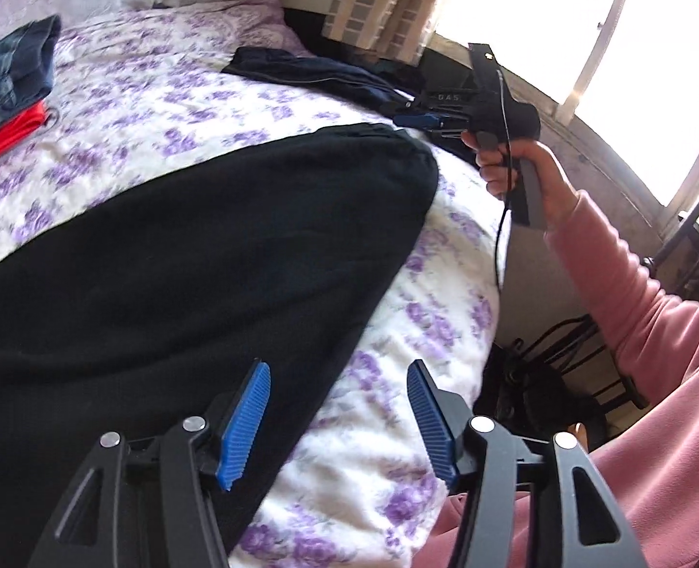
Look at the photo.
Query: What's the distance from my viewpoint to the spot at pixel (372, 261)? Roughly is fine.
Result: roughly 21 centimetres
Query: Order the spot at pixel (387, 391) and the spot at pixel (309, 539) by distance to the camera: which is closest?
Result: the spot at pixel (309, 539)
Query: distance the spot at pixel (124, 421) and the spot at pixel (310, 155)
Roughly is fine.
Result: roughly 25 centimetres
